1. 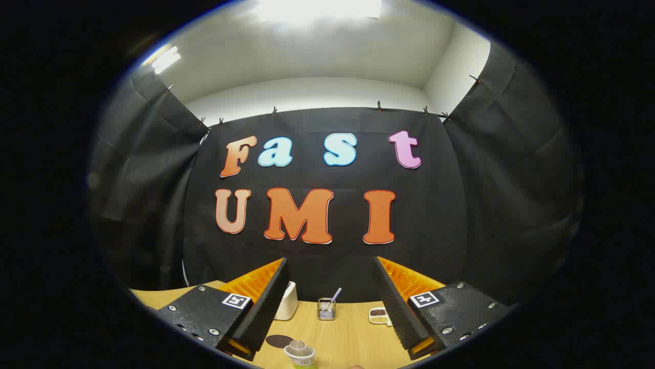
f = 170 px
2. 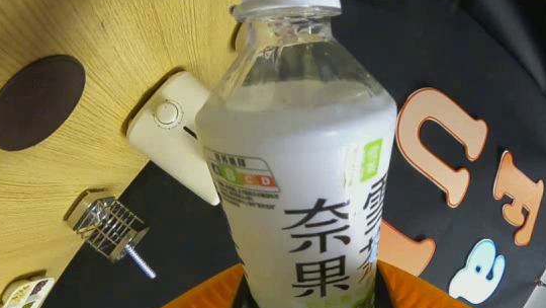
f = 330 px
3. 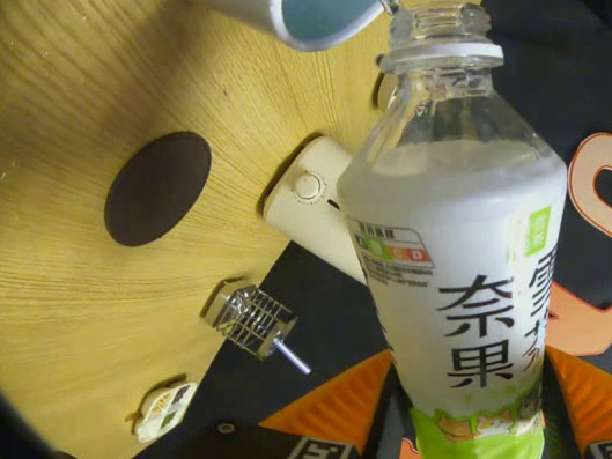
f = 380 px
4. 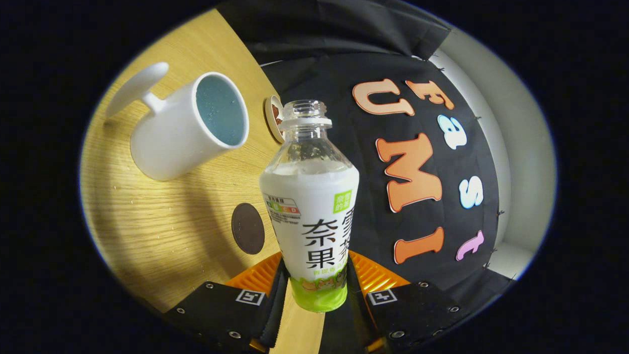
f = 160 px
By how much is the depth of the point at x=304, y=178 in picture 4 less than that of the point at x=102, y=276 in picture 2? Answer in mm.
500 mm
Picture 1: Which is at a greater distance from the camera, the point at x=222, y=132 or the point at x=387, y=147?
the point at x=222, y=132
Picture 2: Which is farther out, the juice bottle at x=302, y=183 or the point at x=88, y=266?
the point at x=88, y=266
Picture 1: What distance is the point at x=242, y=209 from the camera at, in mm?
approx. 836 mm
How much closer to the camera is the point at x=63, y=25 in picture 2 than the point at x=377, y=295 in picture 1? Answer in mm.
453 mm
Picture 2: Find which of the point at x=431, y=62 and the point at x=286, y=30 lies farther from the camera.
the point at x=431, y=62
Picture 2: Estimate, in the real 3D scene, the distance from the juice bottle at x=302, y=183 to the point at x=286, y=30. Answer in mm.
approx. 45 mm
